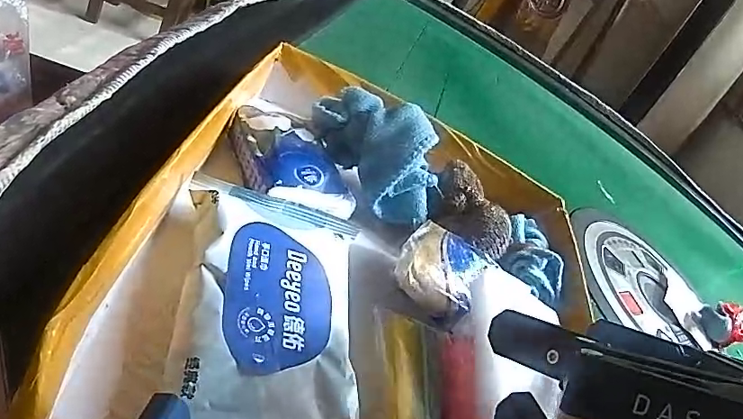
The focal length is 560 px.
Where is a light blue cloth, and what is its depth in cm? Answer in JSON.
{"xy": [366, 135], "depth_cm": 30.3}
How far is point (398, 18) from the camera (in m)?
0.641
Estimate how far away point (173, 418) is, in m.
0.107
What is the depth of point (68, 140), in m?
0.242
